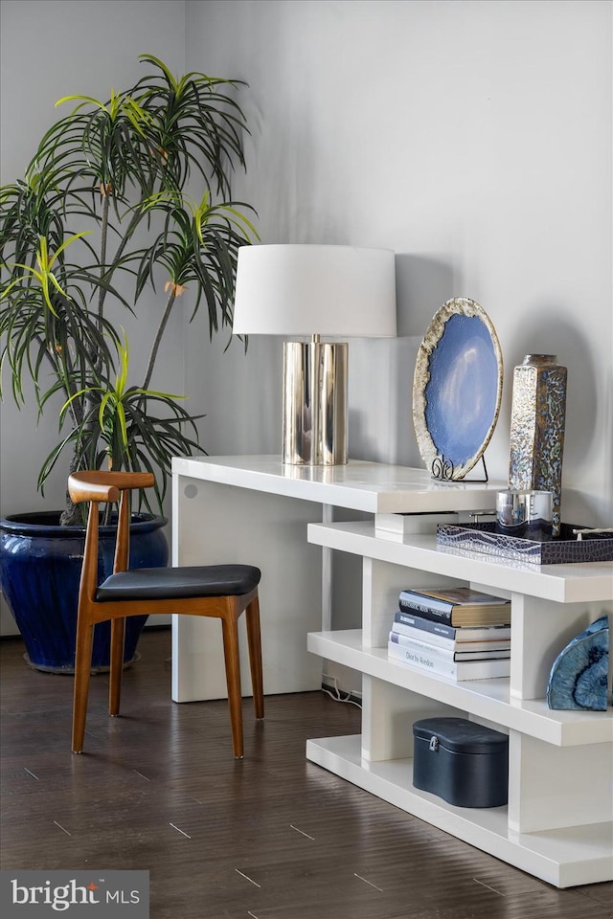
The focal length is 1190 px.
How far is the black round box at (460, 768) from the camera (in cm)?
256.4
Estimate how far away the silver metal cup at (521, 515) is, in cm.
249.8
